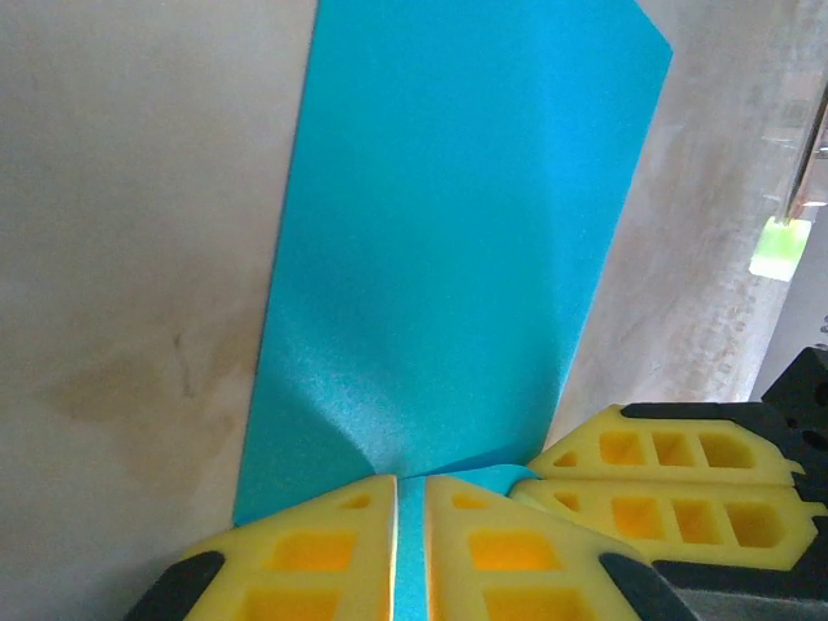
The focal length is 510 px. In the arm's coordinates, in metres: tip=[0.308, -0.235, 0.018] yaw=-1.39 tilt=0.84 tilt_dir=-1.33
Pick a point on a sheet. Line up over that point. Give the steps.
Sheet: pixel (453, 233)
Going straight down, the gripper lands at: (395, 491)
Error right in the picture: about 0.015 m
Error up in the picture: about 0.047 m
Picture right, in the arm's axes = (cos(yaw), sin(yaw)) = (cos(-1.39), sin(-1.39)) = (0.180, -0.984)
Picture up, in the arm's axes = (-sin(yaw), cos(yaw)) = (0.984, 0.180)
Move = error right * picture right + error up * picture up = 0.015 * (0.180, -0.984) + 0.047 * (0.984, 0.180) = (0.049, -0.006) m
Target = tip + move = (0.308, -0.235) + (0.049, -0.006) = (0.357, -0.241) m
Distance to move = sqrt(0.049^2 + (-0.006)^2) = 0.049 m
Already lined up (within 0.02 m)? 0.049 >= 0.02, so no
